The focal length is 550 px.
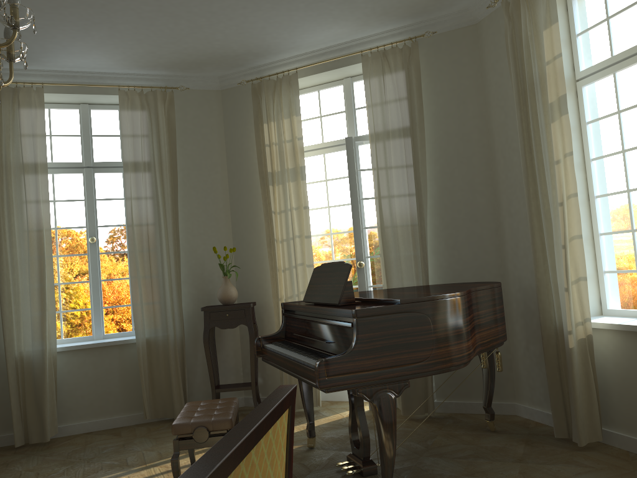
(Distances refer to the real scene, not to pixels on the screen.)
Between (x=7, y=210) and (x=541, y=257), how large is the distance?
4.75m

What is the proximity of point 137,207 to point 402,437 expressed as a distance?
11.1 feet

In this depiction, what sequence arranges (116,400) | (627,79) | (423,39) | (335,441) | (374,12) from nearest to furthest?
1. (627,79)
2. (335,441)
3. (374,12)
4. (423,39)
5. (116,400)

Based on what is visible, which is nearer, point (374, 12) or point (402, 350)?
point (402, 350)

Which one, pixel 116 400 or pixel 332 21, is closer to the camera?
pixel 332 21

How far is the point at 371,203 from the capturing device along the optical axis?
5.49 m

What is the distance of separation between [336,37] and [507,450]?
388cm

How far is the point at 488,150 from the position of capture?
4.93 meters

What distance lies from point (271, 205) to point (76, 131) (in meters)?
2.28

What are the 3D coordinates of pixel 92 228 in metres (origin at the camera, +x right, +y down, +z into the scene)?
(-2.41, -0.12, 5.87)

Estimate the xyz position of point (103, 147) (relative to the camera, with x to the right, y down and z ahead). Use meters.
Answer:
(-2.34, -0.99, 6.01)

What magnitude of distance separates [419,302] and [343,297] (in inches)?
20.2

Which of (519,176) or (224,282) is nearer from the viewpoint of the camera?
(519,176)

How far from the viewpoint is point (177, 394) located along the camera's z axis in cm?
555

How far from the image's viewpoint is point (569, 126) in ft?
12.6

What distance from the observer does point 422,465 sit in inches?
148

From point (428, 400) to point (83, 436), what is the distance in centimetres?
329

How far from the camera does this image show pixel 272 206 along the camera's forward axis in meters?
5.67

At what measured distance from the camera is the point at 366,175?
551 centimetres

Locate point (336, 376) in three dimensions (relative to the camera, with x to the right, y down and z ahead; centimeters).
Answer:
(10, 74, 297)

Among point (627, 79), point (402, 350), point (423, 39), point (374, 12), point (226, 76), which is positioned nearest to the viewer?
point (402, 350)

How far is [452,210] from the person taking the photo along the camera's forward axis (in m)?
5.06

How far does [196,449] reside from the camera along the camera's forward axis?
15.0ft
